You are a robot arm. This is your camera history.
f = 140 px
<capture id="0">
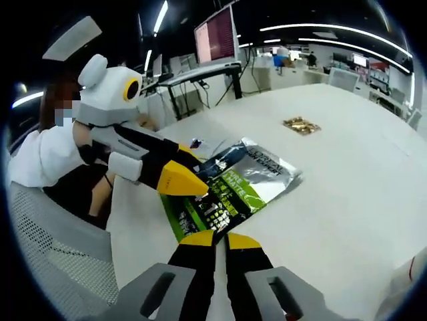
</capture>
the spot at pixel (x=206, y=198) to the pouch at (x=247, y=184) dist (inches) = 1.9
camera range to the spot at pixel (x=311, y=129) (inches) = 8.9
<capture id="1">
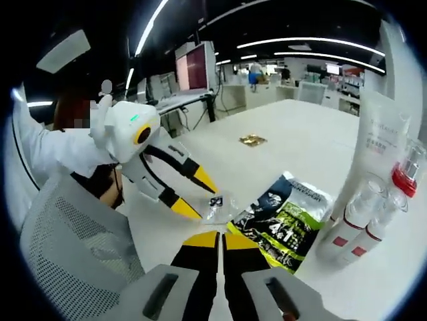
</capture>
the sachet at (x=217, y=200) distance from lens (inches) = 9.5
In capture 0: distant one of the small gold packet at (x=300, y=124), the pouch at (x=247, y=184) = small gold packet
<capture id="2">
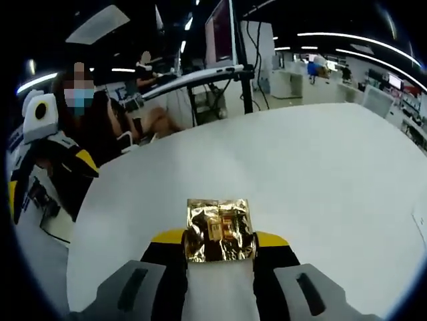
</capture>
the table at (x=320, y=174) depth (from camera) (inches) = 6.5
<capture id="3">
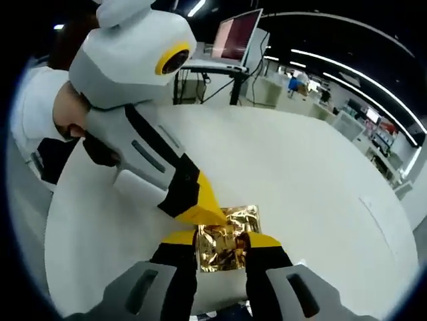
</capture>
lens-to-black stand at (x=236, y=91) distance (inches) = 22.8
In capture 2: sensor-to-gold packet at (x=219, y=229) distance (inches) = 4.6
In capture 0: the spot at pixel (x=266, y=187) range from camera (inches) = 5.8
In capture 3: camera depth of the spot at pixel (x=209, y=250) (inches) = 4.2
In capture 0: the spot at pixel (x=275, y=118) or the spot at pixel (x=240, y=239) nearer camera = spot at pixel (x=240, y=239)
